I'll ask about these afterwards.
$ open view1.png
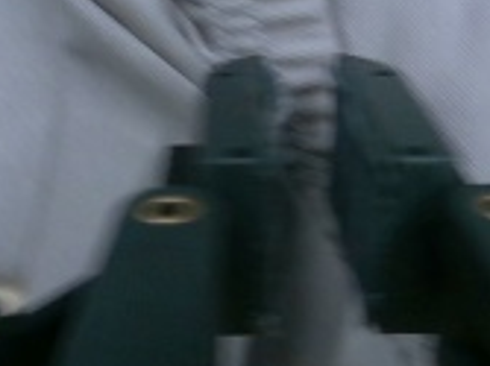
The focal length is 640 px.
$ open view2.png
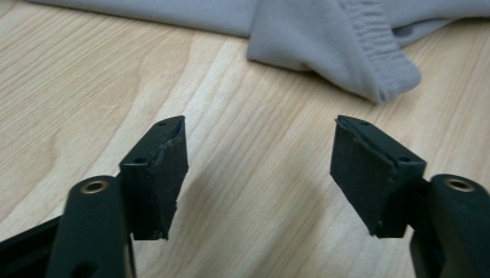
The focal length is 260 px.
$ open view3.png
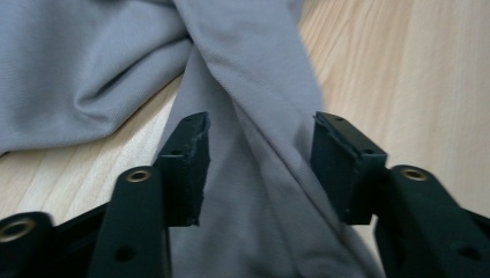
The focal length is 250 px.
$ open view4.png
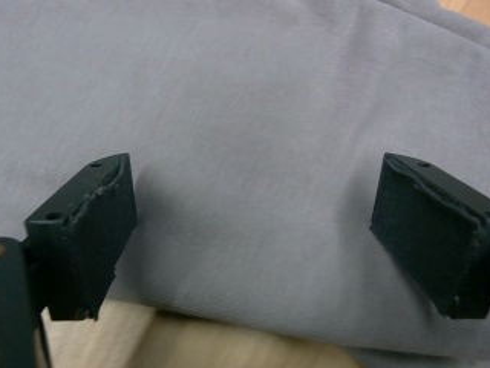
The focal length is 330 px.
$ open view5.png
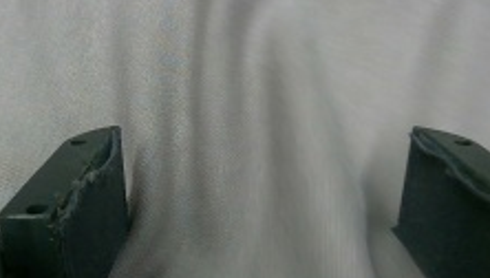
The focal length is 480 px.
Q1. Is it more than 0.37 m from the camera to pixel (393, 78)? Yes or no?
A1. no

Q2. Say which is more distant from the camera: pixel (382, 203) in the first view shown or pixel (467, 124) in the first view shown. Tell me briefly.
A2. Pixel (467, 124) in the first view shown, I'd say.

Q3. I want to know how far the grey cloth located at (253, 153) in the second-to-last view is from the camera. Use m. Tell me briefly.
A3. About 0.122 m from the camera.

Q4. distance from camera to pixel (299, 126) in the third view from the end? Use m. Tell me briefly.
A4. About 0.122 m.

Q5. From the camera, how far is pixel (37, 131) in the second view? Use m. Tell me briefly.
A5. Roughly 0.123 m from the viewpoint.

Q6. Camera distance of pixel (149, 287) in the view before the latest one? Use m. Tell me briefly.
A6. 0.095 m, roughly.

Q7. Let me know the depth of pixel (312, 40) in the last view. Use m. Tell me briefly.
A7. Approximately 0.151 m.

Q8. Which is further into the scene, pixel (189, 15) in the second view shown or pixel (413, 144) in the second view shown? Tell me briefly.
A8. Looks like pixel (189, 15) in the second view shown.

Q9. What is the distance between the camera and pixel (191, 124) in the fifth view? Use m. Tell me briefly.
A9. Maybe 0.140 m.

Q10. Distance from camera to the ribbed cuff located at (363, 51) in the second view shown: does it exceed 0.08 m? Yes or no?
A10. yes

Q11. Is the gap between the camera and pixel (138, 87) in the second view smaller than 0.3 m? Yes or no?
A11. yes

